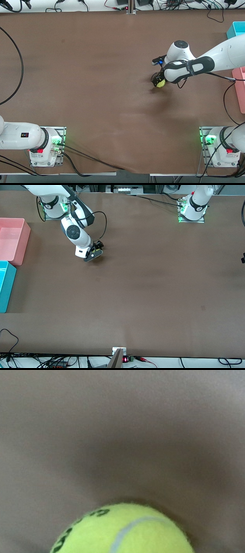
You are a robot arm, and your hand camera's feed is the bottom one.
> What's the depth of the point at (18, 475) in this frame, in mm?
Somewhere near 179 mm.
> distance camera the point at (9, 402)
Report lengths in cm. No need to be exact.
Roughly 17 cm.
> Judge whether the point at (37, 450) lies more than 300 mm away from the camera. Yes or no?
No
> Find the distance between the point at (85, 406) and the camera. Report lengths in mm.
It's about 158 mm away.
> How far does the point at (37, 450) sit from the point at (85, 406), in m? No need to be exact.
Roughly 0.04 m in a straight line.
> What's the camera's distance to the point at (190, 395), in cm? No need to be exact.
Depth: 14 cm.
